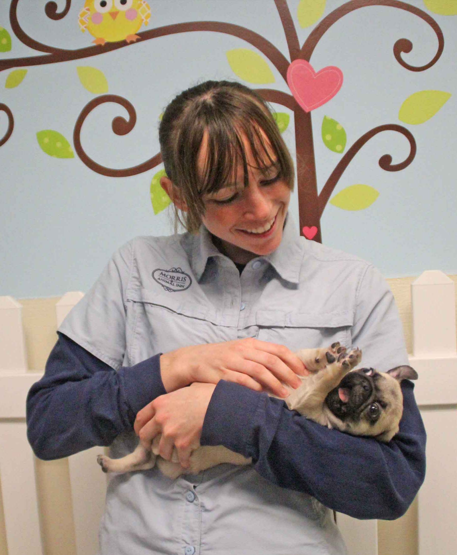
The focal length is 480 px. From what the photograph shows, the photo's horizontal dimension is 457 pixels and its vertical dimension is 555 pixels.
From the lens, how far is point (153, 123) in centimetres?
149

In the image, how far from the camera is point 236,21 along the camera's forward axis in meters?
1.42

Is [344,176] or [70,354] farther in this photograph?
[344,176]

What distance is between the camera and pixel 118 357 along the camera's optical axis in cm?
105

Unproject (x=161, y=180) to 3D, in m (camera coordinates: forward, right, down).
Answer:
(1.06, -0.15, -0.21)

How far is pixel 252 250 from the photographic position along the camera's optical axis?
100cm

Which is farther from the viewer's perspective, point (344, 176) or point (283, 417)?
point (344, 176)

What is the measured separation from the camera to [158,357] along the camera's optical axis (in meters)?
0.92

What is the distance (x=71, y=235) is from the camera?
1.54 m

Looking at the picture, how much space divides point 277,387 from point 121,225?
0.84 m

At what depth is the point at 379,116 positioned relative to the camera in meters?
1.40

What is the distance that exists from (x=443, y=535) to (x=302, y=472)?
80 cm

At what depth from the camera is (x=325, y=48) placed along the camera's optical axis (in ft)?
4.59

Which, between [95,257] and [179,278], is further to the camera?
[95,257]

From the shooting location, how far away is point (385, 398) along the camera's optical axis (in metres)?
0.84

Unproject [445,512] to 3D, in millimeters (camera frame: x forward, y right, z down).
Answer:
(1323, 595, 644)

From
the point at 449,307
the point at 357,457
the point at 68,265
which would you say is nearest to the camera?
the point at 357,457

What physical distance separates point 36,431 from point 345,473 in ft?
1.91

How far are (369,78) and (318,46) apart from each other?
0.17m

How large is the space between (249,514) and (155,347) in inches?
14.7

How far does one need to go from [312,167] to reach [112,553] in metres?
1.10

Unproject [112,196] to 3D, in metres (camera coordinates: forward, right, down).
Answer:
(1.51, -0.36, -0.25)

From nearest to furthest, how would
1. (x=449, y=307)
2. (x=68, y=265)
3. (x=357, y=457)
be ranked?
(x=357, y=457), (x=449, y=307), (x=68, y=265)
